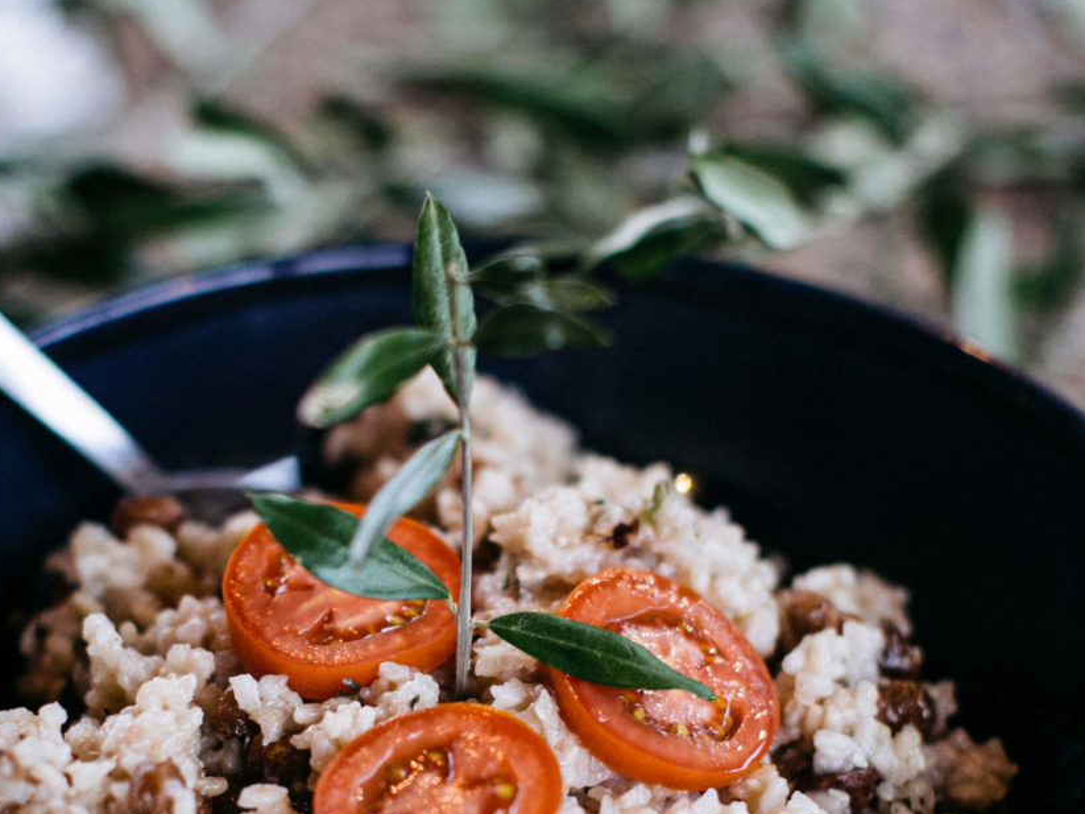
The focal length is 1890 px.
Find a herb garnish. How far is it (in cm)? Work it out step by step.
Location: (429, 467)
Endpoints: (429, 195), (466, 694)
Size in pixels = √((466 − 429)² + (694 − 195)²) = 500 px
Real size ≈ 6.3 cm
Distance = focal length × real size / size in pixels = 1890 × 6.3 / 500 = 23.8 cm
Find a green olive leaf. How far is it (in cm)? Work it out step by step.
Location: (591, 653)
Endpoints: (488, 622), (715, 694)
Size in pixels = √((715 − 488)² + (694 − 622)²) = 238 px
Real size ≈ 3.0 cm
Distance = focal length × real size / size in pixels = 1890 × 3.0 / 238 = 23.8 cm
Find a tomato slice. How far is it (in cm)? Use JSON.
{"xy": [438, 804], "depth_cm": 23.4}
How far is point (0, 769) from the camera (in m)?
0.236
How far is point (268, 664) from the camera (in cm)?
25.5
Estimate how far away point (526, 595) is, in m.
0.269
